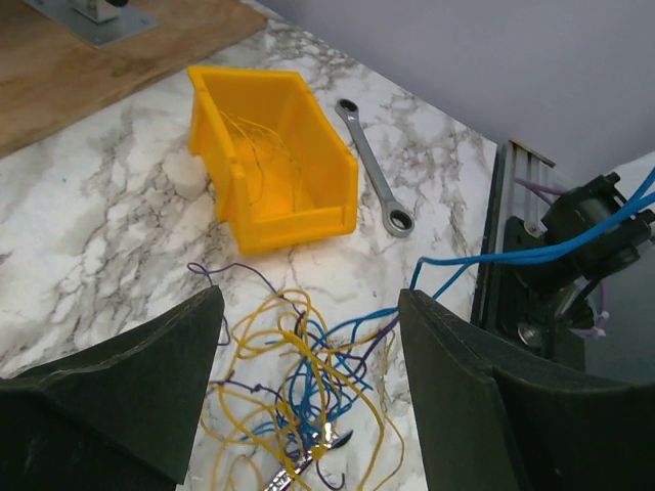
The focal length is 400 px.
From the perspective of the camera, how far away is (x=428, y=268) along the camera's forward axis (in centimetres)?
44.6

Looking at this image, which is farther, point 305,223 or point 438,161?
point 438,161

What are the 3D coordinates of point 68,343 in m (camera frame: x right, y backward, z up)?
(-0.182, -0.275, -0.064)

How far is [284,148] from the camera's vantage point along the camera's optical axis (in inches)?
18.08

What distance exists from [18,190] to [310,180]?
0.257 m

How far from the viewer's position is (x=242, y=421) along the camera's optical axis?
287mm

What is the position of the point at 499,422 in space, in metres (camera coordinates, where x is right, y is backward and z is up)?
(0.029, -0.069, -0.030)

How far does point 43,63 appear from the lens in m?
0.393

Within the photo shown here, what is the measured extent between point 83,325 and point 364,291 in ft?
0.782

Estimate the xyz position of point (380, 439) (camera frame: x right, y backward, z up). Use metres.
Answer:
(0.040, -0.317, -0.150)

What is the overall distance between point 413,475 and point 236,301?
198 millimetres

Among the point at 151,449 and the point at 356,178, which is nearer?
the point at 151,449

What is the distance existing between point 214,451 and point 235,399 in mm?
37

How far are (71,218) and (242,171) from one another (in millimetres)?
148

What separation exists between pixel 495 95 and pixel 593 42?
14.2 cm

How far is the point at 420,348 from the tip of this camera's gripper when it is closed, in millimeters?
45

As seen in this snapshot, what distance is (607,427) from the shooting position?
4.5cm

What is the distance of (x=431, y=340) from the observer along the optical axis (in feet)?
0.362

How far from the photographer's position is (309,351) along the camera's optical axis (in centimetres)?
33.1

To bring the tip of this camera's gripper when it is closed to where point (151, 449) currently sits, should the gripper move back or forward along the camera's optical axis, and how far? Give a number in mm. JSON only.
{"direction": "back", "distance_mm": 57}

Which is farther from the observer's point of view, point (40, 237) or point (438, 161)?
point (438, 161)

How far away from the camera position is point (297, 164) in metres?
0.444

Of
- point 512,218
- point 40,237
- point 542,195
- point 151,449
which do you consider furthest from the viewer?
point 542,195

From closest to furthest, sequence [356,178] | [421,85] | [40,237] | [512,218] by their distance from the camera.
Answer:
[40,237]
[356,178]
[512,218]
[421,85]

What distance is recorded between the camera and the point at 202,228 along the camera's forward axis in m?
0.368

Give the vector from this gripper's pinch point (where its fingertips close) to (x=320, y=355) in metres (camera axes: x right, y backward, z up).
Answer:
(-0.002, -0.190, -0.070)

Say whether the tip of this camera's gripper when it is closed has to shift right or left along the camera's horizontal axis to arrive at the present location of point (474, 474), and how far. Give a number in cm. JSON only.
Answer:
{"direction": "right", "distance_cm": 3.6}
